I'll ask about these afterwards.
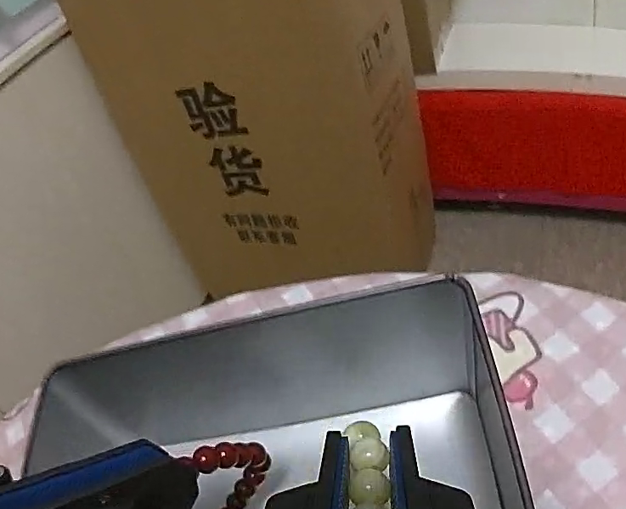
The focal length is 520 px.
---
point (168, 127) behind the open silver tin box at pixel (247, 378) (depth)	0.671 m
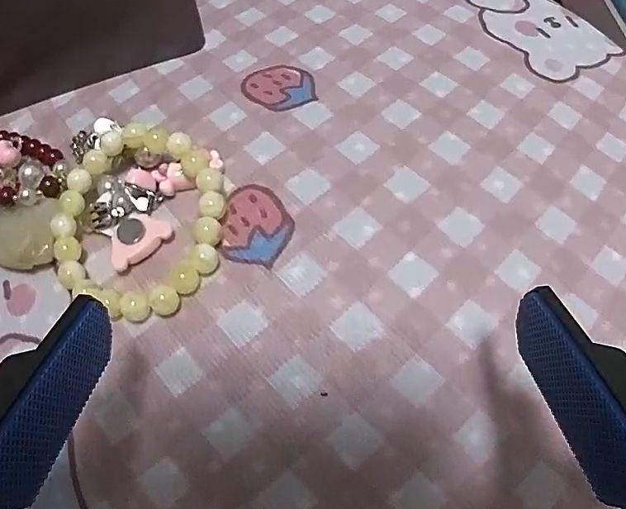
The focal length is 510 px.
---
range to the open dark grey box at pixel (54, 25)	0.181 m
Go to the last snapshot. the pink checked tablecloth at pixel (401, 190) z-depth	0.173 m
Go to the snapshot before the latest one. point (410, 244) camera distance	1.012 m
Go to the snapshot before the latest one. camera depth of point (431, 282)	0.143 m
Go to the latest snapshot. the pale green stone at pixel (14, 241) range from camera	0.163 m
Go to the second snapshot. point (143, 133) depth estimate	0.173 m
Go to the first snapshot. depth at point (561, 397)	0.175 m
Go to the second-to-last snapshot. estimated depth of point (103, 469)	0.115 m
